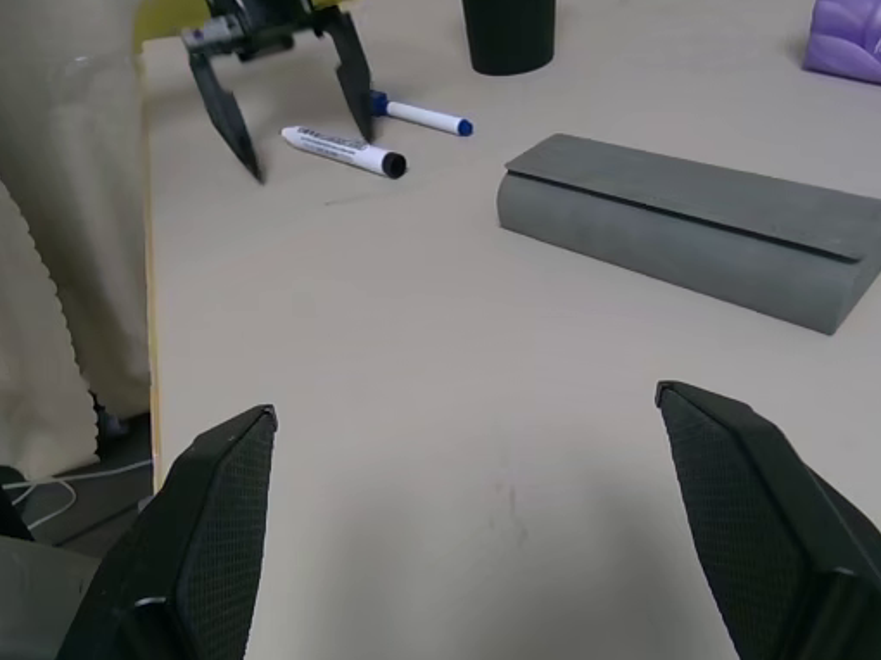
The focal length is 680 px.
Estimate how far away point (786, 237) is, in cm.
25.3
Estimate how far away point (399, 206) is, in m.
0.379
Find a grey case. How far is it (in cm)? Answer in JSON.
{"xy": [792, 251], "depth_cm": 25.4}
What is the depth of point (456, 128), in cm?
43.2
